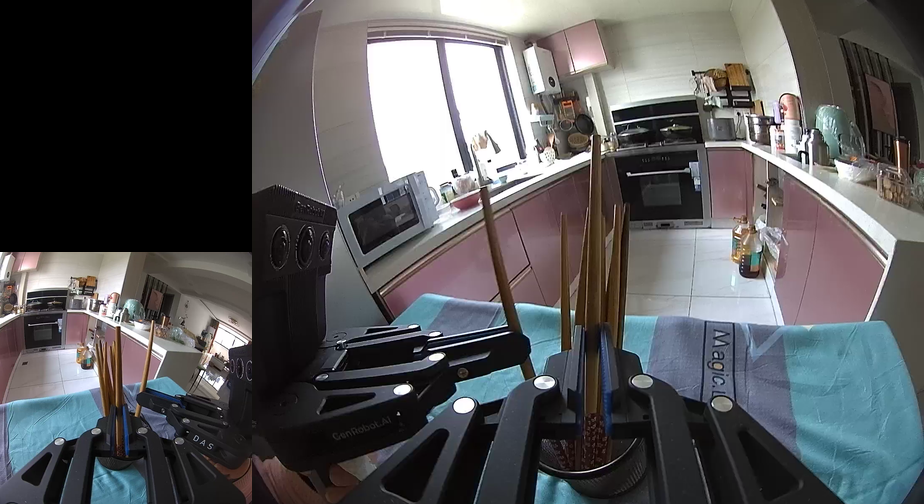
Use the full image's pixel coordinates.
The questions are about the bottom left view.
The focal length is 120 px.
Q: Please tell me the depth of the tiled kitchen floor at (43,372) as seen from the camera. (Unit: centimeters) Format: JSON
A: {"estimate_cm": 138.9}
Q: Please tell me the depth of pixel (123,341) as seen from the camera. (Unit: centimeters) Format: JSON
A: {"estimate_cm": 99.0}
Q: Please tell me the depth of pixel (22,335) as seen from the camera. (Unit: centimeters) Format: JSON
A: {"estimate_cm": 138.0}
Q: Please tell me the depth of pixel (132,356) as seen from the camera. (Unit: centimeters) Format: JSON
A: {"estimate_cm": 91.7}
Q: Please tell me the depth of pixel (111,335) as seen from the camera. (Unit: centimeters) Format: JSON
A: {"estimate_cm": 114.4}
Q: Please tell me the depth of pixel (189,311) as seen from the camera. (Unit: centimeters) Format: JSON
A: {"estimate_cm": 383.5}
